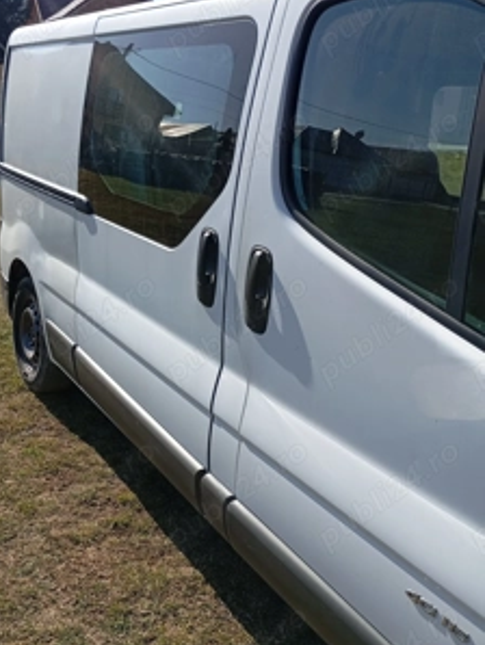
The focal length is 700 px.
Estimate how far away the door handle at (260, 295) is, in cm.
157.5
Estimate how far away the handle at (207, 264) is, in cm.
176.9
